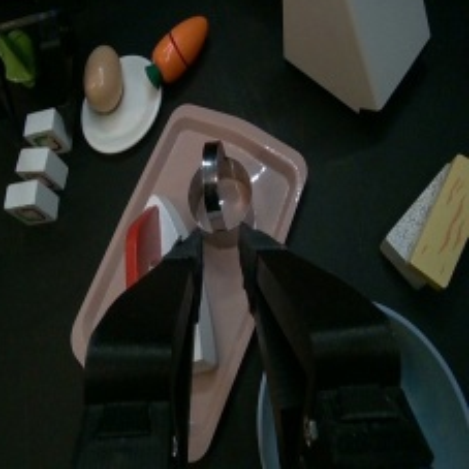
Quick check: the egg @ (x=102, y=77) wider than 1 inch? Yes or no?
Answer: Yes
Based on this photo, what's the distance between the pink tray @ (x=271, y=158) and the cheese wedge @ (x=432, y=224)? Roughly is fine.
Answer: 5 inches
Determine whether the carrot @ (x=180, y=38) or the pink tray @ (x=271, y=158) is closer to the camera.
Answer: The pink tray
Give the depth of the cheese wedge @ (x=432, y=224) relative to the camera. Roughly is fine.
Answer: 9 inches
